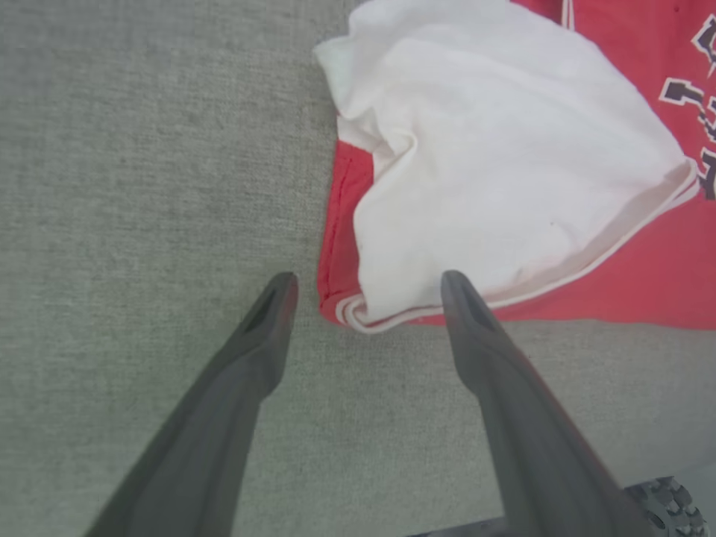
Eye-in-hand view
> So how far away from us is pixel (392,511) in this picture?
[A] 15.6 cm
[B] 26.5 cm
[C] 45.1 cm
[A] 15.6 cm
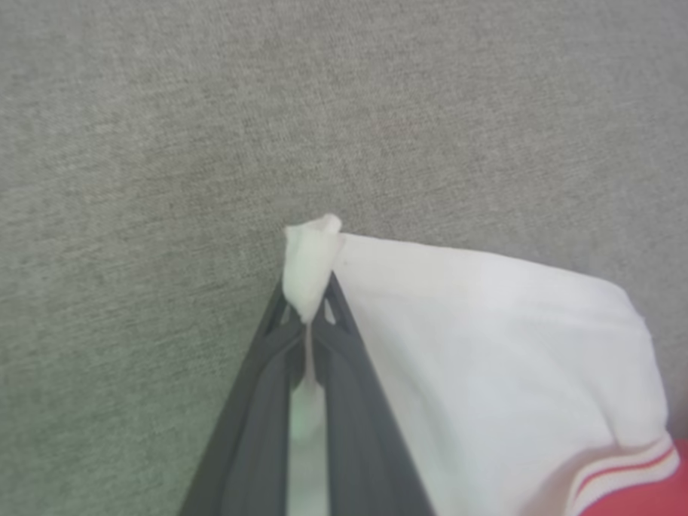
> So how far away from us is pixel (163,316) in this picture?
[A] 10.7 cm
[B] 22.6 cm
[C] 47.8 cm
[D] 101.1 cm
[A] 10.7 cm
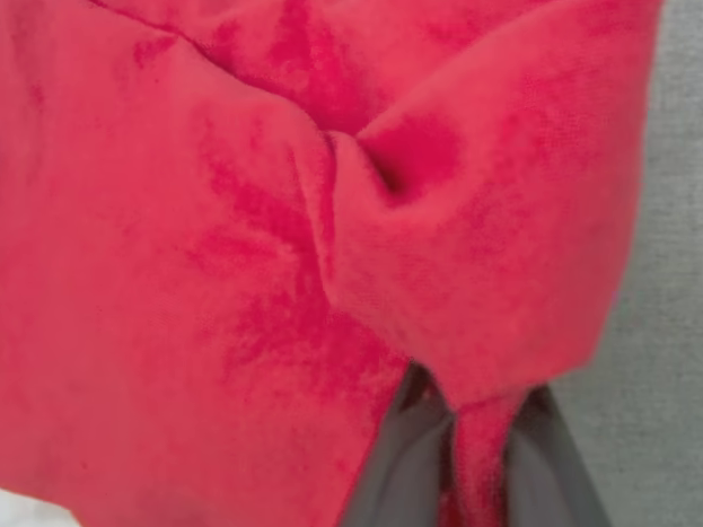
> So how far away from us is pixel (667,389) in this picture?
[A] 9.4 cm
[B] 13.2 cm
[B] 13.2 cm
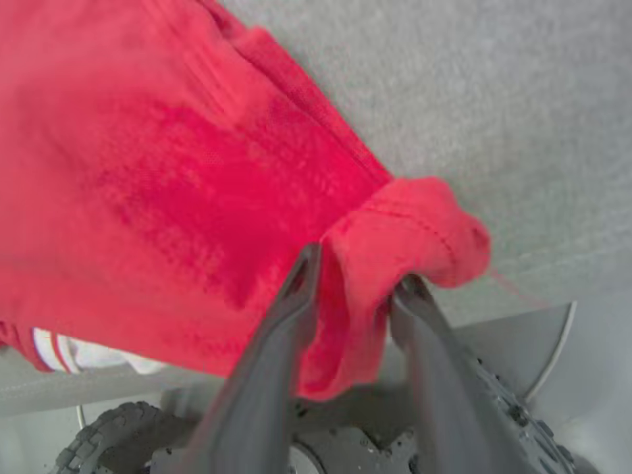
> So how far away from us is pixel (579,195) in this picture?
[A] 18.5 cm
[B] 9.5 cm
[B] 9.5 cm
